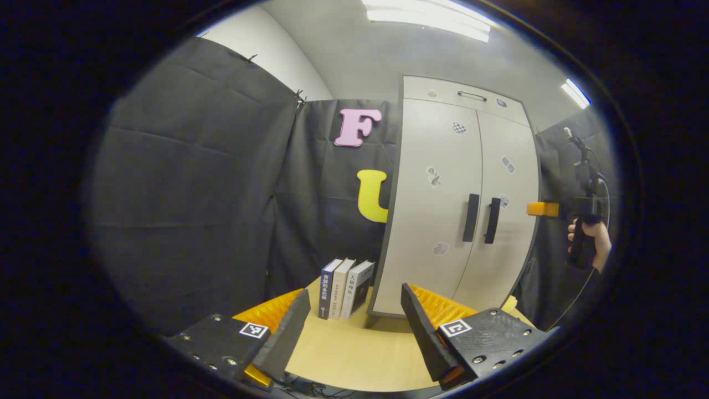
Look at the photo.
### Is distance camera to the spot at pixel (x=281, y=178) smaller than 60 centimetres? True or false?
False

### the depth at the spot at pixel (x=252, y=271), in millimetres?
830 millimetres

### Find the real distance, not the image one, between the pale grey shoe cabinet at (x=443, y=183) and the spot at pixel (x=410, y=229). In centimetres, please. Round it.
18 centimetres

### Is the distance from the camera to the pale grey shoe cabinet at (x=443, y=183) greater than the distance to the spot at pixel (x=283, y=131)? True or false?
False

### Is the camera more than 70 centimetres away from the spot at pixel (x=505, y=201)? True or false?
False

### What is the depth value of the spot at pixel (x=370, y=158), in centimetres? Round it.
105 centimetres

